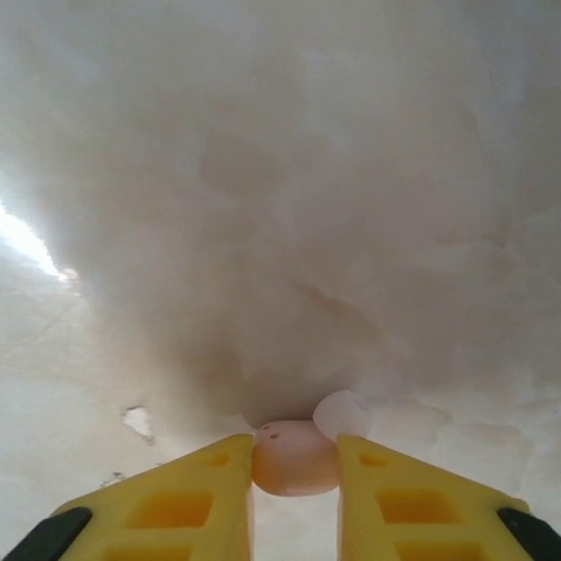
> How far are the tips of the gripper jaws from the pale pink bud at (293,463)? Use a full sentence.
The distance from the fingertips to the pale pink bud at (293,463) is 0.4 cm.
